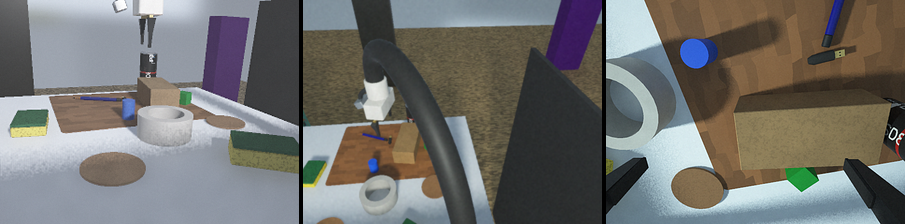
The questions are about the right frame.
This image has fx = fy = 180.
- Distance (the block @ (802, 177), the box @ (810, 129)): 96 millimeters.
- Distance (the coaster @ (697, 188), the cylinder @ (698, 52)): 232 millimeters.
- Distance (the plug @ (825, 57), the spot at (655, 80)): 208 millimeters.
- Distance (the spot at (708, 34), the spot at (711, 209)): 301 millimeters.
- Distance (the spot at (768, 113), the spot at (755, 146)): 44 millimeters.
- Distance (the spot at (837, 183), the spot at (609, 11)): 404 millimeters.
- depth order the spot at (755, 146) vs the block @ (802, 177) - farther: The block @ (802, 177).
- lens-to-plug @ (825, 57) distance: 214 millimeters.
